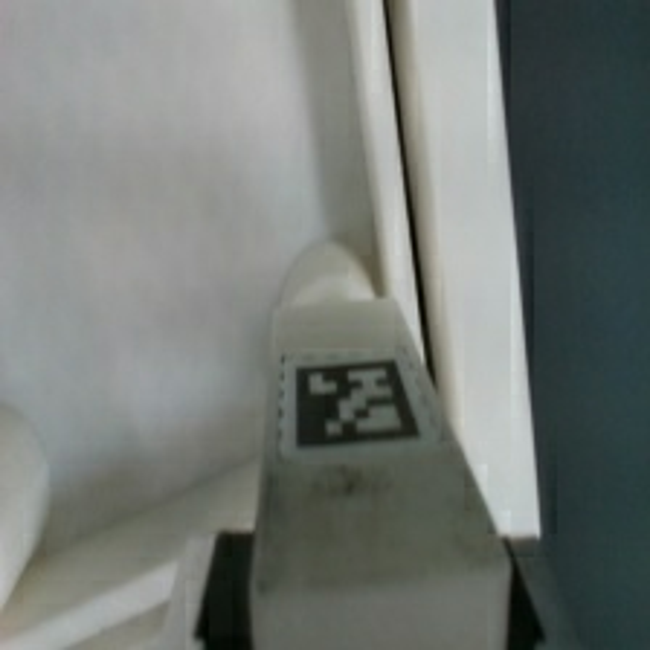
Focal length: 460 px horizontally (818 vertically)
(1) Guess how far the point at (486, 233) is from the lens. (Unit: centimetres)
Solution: Roughly 12.3 centimetres from the viewpoint.
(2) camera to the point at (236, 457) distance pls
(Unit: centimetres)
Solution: The point at (236, 457) sits about 15.7 centimetres away.
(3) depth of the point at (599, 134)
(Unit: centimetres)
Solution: Maybe 15.0 centimetres.
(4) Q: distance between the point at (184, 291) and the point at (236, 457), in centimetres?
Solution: Around 3.6 centimetres.
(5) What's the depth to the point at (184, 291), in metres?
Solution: Depth: 0.148 metres.
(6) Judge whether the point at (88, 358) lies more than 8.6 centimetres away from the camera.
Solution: Yes.
